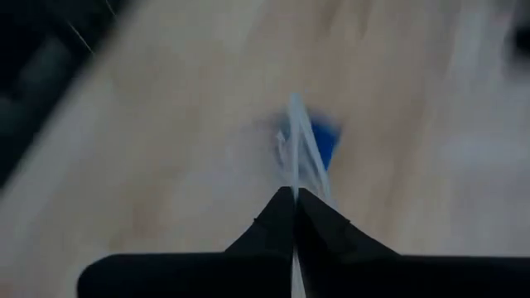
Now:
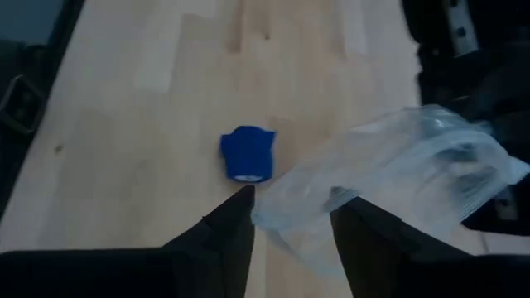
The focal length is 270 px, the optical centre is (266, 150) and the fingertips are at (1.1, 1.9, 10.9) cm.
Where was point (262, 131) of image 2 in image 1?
[328, 125]
